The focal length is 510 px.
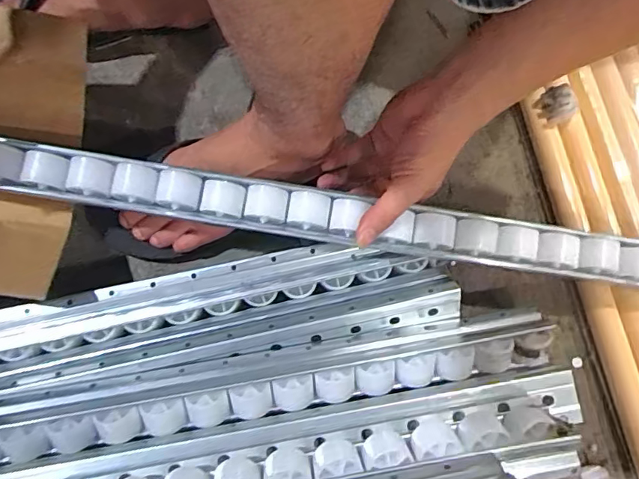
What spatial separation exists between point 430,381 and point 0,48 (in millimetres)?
468

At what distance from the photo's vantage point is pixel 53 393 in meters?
0.439

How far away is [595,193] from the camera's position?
509 mm

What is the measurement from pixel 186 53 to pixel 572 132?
0.416 meters

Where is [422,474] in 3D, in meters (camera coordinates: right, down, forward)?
(0.068, 0.157, 0.342)

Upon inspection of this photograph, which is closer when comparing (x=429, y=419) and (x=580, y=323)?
(x=429, y=419)

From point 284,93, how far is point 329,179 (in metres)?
0.158

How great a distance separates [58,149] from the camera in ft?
1.351

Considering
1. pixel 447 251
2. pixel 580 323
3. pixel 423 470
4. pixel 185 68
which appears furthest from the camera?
pixel 185 68

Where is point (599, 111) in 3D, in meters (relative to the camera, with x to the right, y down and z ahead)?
(0.289, -0.132, 0.523)

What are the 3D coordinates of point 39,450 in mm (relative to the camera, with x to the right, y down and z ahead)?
(-232, 175, 429)

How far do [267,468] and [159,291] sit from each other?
18.6 cm

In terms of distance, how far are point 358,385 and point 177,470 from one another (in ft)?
0.519

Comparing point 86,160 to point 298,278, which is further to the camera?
point 298,278

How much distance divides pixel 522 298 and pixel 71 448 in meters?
0.430

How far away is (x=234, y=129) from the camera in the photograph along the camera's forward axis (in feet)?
1.448

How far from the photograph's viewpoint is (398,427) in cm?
39.1

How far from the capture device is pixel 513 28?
12.85 inches

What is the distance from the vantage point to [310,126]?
1.198 ft

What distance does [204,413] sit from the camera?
1.415ft

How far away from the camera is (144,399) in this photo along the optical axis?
430 mm

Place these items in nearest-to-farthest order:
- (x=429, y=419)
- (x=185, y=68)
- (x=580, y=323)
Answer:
1. (x=429, y=419)
2. (x=580, y=323)
3. (x=185, y=68)

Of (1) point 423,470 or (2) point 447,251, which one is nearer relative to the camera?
(1) point 423,470
